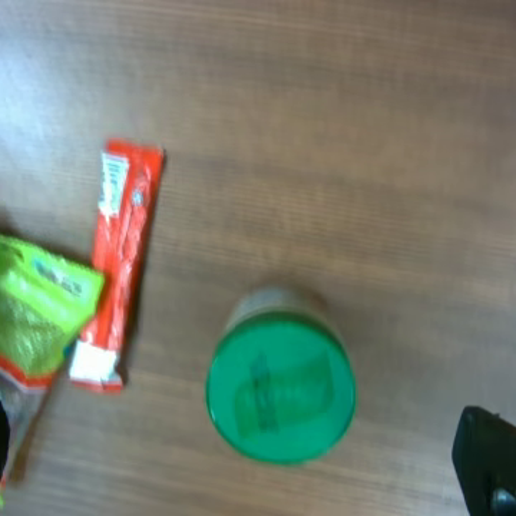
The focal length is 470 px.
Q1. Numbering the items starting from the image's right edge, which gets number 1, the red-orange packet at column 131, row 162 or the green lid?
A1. the green lid

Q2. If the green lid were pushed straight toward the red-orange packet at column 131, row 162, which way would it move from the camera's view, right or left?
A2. left

